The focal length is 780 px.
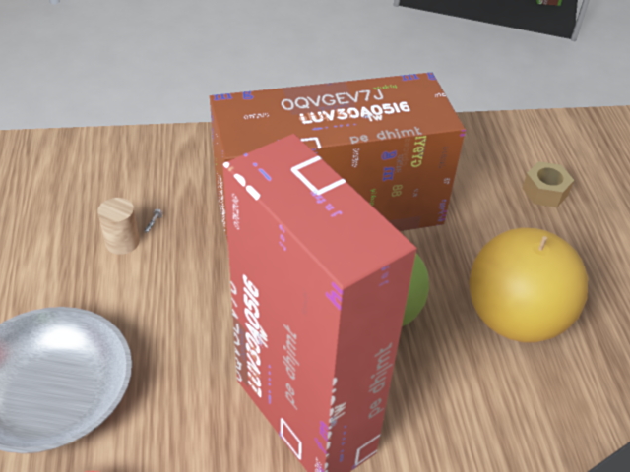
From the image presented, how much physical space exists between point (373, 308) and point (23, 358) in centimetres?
25.8

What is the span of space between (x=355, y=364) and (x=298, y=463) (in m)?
0.119

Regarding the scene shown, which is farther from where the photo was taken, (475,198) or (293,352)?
(475,198)

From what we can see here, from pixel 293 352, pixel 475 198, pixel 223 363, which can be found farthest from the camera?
pixel 475 198

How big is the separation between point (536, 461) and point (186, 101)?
64.85 inches

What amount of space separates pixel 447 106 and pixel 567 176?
0.442ft

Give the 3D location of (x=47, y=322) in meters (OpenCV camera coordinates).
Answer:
(-0.165, 0.053, 0.490)

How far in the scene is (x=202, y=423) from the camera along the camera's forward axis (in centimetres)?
46.4

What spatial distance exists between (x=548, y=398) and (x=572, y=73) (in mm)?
1823

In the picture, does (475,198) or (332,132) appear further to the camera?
(475,198)

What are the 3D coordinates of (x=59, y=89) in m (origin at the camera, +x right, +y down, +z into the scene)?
(-0.638, -0.366, 1.976)

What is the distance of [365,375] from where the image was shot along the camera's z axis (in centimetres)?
37.1

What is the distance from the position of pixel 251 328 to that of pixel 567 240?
279 mm

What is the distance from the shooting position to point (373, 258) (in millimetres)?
316

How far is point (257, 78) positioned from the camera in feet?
6.713

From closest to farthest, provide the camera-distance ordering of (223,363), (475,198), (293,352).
1. (293,352)
2. (223,363)
3. (475,198)

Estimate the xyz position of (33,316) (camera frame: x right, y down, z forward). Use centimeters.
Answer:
(-17.2, 4.9, 48.6)

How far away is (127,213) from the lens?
21.01 inches

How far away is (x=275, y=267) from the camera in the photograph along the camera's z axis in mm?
354

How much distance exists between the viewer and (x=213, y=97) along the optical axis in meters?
0.526

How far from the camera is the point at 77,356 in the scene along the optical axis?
48.7cm

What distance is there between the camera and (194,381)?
19.03 inches
